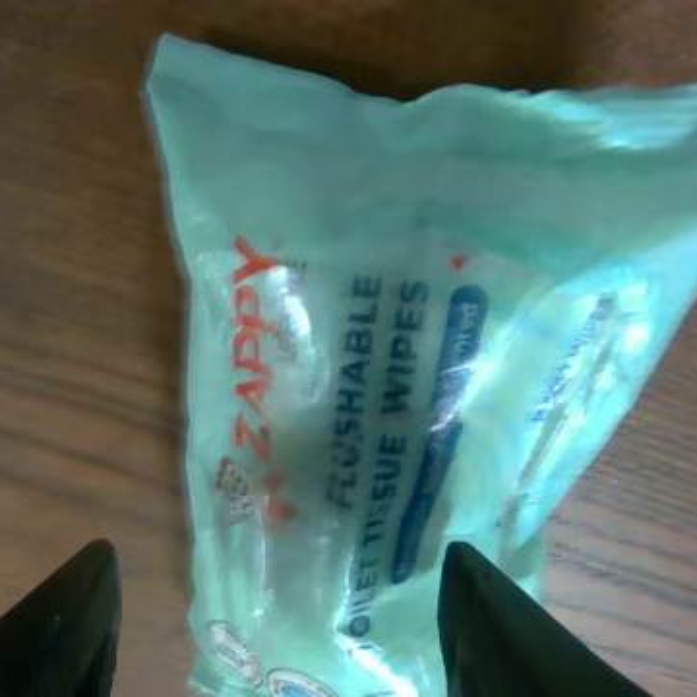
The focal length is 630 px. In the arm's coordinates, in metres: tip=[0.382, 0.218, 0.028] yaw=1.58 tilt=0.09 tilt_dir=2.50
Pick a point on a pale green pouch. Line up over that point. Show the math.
Pale green pouch: at (455, 244)
Where the gripper would land: (267, 539)
Error right in the image ~ 0.027 m
Error up in the image ~ 0.048 m
Image right, in the arm's axes = (cos(yaw), sin(yaw)) = (cos(1.58), sin(1.58)) = (-0.009, 1.000)
Image up, in the arm's axes = (-sin(yaw), cos(yaw)) = (-1.000, -0.009)
Move = error right * image right + error up * image up = 0.027 * (-0.009, 1.000) + 0.048 * (-1.000, -0.009) = (-0.048, 0.027) m
New position = tip + move = (0.382, 0.218) + (-0.048, 0.027) = (0.334, 0.245) m
Length of the move = sqrt((-0.048)**2 + 0.027**2) = 0.055 m
Already lined up (within 0.02 m)? 0.055 >= 0.02, so no
